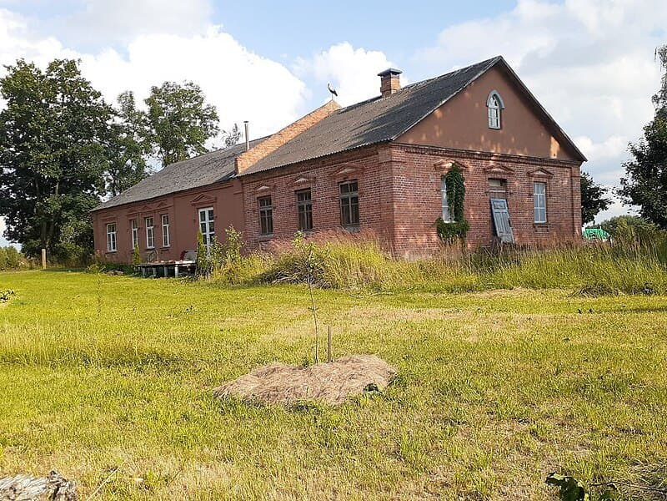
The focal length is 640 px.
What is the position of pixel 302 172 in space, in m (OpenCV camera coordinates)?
(-1.09, -2.73, 22.30)

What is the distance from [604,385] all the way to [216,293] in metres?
11.7

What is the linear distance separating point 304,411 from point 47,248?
3893 centimetres

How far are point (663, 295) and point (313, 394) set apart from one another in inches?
337

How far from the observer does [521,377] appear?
5461 millimetres

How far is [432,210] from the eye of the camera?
2009cm

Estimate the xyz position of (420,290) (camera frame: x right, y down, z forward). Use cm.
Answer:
(196, 89, 1434)

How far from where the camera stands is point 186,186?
93.0 feet

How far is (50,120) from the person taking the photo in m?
38.0

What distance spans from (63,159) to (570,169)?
97.5 feet

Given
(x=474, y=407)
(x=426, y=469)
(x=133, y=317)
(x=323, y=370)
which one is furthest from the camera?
(x=133, y=317)

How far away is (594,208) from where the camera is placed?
28.2 meters

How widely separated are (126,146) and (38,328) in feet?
115

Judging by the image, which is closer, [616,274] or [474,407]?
[474,407]

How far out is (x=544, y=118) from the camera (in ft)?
76.7

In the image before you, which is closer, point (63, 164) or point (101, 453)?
point (101, 453)

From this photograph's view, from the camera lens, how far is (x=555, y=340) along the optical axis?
704cm

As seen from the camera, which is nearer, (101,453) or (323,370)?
(101,453)

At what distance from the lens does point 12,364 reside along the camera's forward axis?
720cm

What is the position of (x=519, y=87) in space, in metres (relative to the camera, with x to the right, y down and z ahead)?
(6.50, -5.71, 22.34)

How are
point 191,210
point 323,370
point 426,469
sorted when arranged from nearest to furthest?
point 426,469
point 323,370
point 191,210

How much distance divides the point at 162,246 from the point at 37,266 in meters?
12.4

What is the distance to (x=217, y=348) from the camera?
746cm
